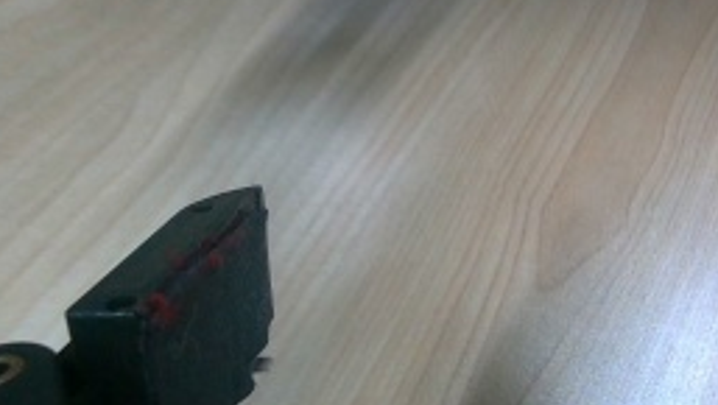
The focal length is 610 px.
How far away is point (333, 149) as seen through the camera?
0.588ft

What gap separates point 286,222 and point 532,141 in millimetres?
75

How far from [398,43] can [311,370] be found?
4.18 inches

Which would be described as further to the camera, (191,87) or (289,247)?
(191,87)

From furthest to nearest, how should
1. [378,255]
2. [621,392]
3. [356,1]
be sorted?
[356,1]
[378,255]
[621,392]

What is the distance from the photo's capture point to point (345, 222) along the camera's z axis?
0.168 metres

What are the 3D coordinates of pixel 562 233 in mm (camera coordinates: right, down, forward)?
(57, 8, 162)

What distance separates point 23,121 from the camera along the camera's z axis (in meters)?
0.190

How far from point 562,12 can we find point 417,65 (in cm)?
5.5

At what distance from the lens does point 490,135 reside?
0.178 metres

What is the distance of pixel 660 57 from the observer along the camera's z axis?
7.43 inches

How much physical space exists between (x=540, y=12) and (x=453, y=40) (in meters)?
0.033

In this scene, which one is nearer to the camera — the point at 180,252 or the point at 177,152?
the point at 180,252

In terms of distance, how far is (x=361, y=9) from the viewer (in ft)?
0.670

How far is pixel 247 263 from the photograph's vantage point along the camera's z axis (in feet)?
0.302

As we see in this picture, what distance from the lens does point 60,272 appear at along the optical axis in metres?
0.167

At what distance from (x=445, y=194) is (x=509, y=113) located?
0.035m

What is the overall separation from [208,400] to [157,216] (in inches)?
3.99

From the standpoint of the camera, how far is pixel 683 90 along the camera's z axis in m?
0.182

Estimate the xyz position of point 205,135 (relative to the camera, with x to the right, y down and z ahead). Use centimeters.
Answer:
(-4.4, -1.9, 18.4)

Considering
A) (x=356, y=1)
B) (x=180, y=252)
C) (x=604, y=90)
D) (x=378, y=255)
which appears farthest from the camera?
(x=356, y=1)

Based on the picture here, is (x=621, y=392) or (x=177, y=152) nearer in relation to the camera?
(x=621, y=392)

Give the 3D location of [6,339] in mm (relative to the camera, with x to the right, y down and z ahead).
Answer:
(-84, 33, 159)
